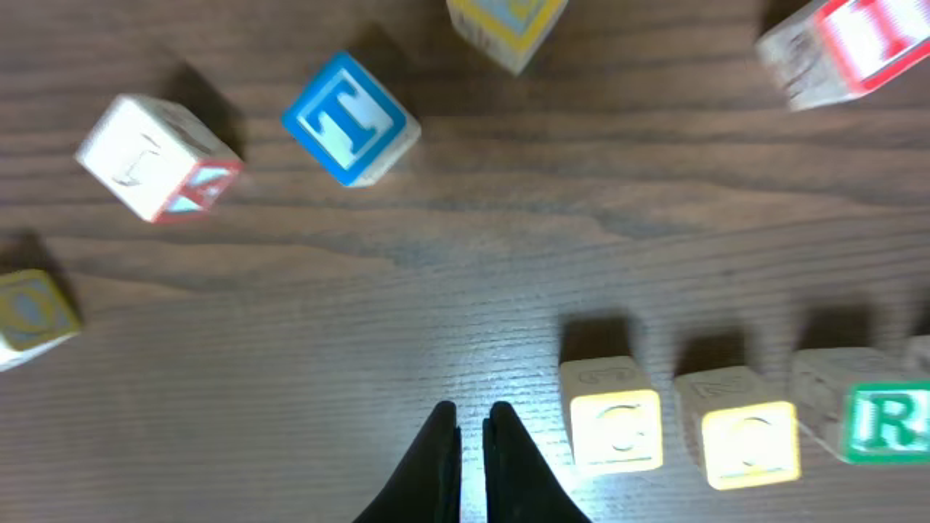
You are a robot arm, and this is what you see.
the yellow cube at (x=612, y=401) width (real) (centimetres): 3
